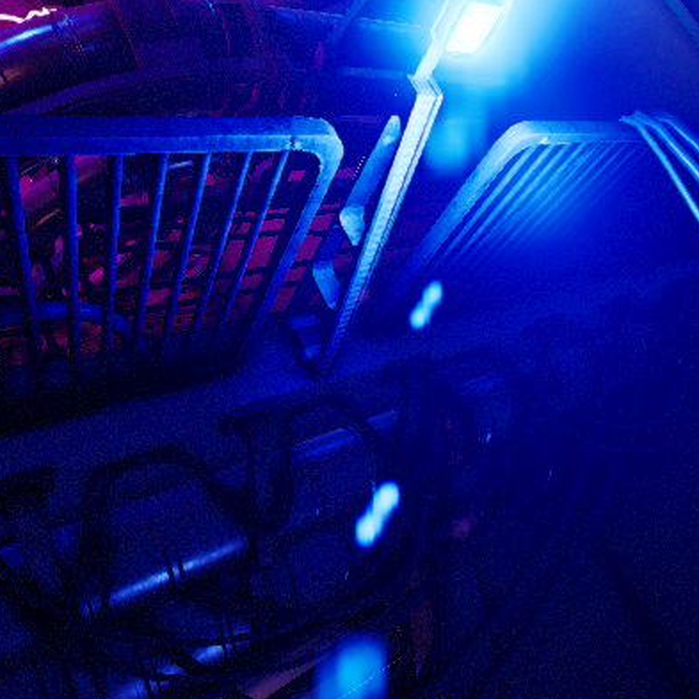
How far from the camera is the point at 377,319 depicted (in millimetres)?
4678

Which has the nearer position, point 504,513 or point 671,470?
point 504,513

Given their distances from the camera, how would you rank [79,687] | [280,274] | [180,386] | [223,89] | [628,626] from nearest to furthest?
[280,274] < [180,386] < [79,687] < [223,89] < [628,626]

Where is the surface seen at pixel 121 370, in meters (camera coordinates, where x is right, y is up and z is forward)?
(-1.52, -0.17, 4.03)

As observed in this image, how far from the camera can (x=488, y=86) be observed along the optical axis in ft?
30.9

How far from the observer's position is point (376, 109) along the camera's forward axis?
9644mm

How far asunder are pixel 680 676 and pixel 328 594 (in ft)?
27.9

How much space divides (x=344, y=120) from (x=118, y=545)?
6.84 metres

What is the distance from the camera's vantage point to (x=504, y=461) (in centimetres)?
702

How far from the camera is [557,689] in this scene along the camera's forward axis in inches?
362

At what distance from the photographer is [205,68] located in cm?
712

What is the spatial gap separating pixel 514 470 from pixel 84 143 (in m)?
6.36

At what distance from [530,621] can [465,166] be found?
27.9 feet

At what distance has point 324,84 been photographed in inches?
315

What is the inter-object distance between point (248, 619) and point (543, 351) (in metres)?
4.16

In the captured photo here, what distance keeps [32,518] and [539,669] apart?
9.01 metres

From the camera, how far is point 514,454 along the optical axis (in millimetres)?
7346

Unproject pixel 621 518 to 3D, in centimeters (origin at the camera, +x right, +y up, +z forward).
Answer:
(533, -331, 1039)

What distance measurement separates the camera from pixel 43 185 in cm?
869

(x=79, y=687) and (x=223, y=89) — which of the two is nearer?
(x=79, y=687)

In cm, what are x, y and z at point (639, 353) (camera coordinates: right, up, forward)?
(431, -7, 805)

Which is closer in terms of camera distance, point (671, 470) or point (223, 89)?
point (223, 89)

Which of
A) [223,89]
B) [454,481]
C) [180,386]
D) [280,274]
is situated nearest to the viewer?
[280,274]
